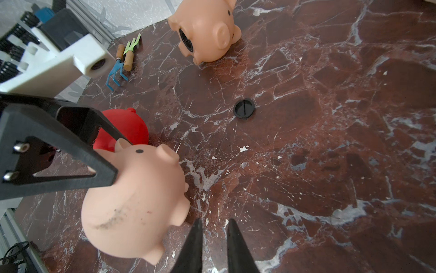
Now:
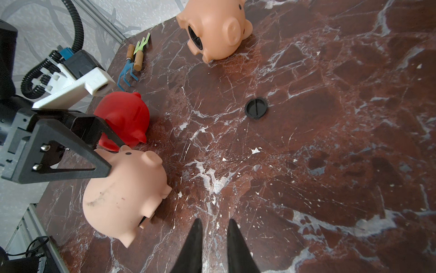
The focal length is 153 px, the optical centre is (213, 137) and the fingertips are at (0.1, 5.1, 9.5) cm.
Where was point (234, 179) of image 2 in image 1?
[223, 177]
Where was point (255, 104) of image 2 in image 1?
[243, 105]
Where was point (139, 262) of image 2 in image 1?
[128, 262]
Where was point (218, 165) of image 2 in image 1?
[208, 163]
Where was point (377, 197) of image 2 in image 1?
[350, 189]
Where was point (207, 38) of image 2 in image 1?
[198, 41]
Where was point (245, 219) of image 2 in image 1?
[233, 214]
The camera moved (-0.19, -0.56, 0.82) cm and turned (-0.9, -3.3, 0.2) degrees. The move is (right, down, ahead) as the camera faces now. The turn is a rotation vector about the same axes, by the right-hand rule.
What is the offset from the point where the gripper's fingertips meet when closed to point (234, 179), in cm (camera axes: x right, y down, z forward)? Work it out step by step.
In image 1: (223, 177)
Lens distortion: small
Without the rotation = (223, 177) rotated by (0.9, 3.3, -0.2) degrees = (232, 175)
Parallax in y = 175 − 179 = -4 px, too small to triangulate
Depth by eye ≈ 22.4 cm
Right of the camera ≈ 3.2 cm
Down from the camera ≈ 5.7 cm
From the fingertips = (right, down, depth) − fingertips = (3.2, 5.7, 22.4) − (0.1, 5.1, 9.5) = (3.1, 0.6, 12.9) cm
Would the fingertips close on that exact spot? no
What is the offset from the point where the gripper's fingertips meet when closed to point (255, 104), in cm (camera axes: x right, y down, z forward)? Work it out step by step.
In image 1: (243, 105)
Lens distortion: small
Without the rotation = (243, 105) rotated by (0.9, 3.3, -0.2) degrees = (252, 102)
Parallax in x = 252 − 255 = -3 px, too small to triangulate
Depth by eye ≈ 24.4 cm
Right of the camera ≈ 6.8 cm
Down from the camera ≈ -5.0 cm
From the fingertips = (right, down, depth) − fingertips = (6.8, -5.0, 24.4) − (0.1, 5.1, 9.5) = (6.7, -10.1, 14.9) cm
Would the fingertips close on that exact spot? no
